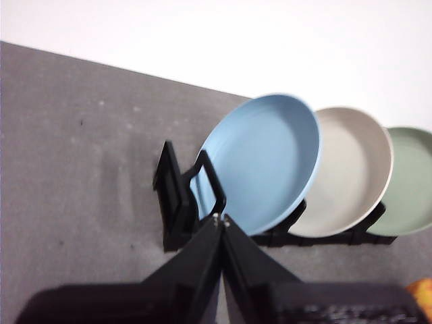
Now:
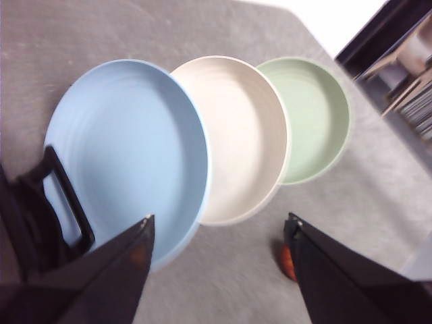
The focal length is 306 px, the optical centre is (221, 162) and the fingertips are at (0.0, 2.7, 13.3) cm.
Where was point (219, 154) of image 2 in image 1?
[328, 183]
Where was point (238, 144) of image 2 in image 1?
[347, 175]
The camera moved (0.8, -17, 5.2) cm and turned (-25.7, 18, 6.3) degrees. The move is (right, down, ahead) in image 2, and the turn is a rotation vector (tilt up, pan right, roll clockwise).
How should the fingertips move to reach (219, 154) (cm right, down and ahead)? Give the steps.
Same point in image 1: (328, 183)
Lens distortion: small
Without the rotation = (328, 183) rotated by (25.7, -18, -6.3) degrees = (224, 35)
Shift in y = 35 - 154 = -119 px
Pixels from centre = 35 - 162 = -127 px
Depth = (focal length * move down - pixels from centre * move ahead) / shift = (306 * (-17) - (-127) * 5.2) / (-119) = (-5202 - (-660.4)) / (-119) = -4541.6 / (-119) = 38.2 cm
Right of the camera = (x - centre x) * depth / focal length = (219 - 221) * 38.2 / 306 = -0.2 cm
Down from the camera = (y - centre y) * depth / focal length = (154 - 162) * 38.2 / 306 = -1.0 cm
From the fingertips = (right, down, depth) - fingertips = (-0.2, -1.0, 38.2) - (0.0, 2.7, 13.3) = (-0.2, -3.7, 24.9) cm
Between the fingers? no
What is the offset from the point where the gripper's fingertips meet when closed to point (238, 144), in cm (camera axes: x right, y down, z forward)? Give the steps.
Same point in image 1: (347, 175)
Lens distortion: small
Without the rotation = (347, 175) rotated by (25.7, -18, -6.3) degrees = (242, 25)
Shift in y = 25 - 144 = -119 px
Pixels from centre = 25 - 162 = -137 px
Depth = (focal length * move down - pixels from centre * move ahead) / shift = (306 * (-17) - (-137) * 5.2) / (-119) = (-5202 - (-712.4)) / (-119) = -4489.6 / (-119) = 37.7 cm
Right of the camera = (x - centre x) * depth / focal length = (238 - 221) * 37.7 / 306 = 2.1 cm
Down from the camera = (y - centre y) * depth / focal length = (144 - 162) * 37.7 / 306 = -2.2 cm
From the fingertips = (right, down, depth) - fingertips = (2.1, -2.2, 37.7) - (0.0, 2.7, 13.3) = (2.1, -4.9, 24.4) cm
Between the fingers? no
